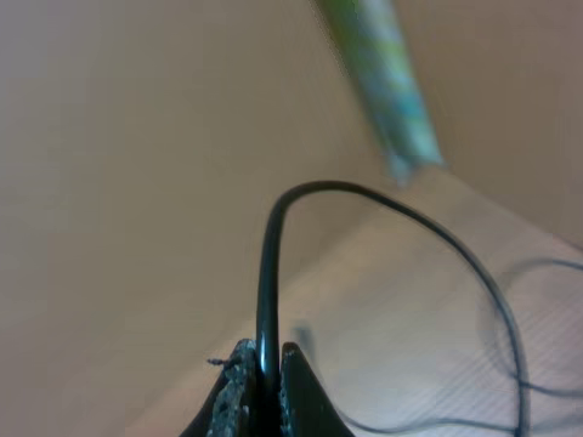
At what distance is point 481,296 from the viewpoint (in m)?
0.485

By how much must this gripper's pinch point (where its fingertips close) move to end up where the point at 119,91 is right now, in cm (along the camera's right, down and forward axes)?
(-16.0, -15.5, 27.1)

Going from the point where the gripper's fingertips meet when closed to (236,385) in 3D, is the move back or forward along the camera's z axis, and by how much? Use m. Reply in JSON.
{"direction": "back", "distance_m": 0.026}

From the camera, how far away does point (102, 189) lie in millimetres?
409

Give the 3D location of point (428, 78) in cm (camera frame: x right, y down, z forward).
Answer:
(16.4, -16.9, 48.0)

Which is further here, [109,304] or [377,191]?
[377,191]

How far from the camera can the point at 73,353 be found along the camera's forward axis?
19.97 inches

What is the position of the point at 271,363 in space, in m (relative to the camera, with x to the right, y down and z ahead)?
(-0.004, 0.029, 0.079)

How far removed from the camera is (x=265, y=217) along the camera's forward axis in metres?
0.540

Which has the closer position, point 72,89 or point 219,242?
point 72,89

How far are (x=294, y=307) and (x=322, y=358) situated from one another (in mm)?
92

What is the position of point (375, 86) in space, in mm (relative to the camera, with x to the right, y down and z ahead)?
(108, -170, 512)

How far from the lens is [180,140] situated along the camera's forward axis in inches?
16.58

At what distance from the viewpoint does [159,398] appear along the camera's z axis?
0.616m

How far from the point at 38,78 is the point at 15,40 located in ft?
0.105

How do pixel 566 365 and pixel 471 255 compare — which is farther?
pixel 471 255

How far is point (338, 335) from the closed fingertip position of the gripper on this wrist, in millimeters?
468

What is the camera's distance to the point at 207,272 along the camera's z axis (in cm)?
54.1

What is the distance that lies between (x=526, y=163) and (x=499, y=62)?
12.2 cm

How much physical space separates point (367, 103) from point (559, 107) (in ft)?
0.740

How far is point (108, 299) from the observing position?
1.599 ft

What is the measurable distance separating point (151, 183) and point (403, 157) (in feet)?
1.226

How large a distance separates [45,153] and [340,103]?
13.19 inches

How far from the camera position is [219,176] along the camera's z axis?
0.470m

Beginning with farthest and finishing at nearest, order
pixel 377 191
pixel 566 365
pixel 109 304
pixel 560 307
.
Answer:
pixel 377 191 > pixel 109 304 > pixel 560 307 > pixel 566 365

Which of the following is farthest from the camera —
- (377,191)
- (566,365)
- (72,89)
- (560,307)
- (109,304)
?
(377,191)

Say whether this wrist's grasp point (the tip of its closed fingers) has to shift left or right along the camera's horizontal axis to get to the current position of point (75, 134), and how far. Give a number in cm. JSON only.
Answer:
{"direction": "left", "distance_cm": 20.3}
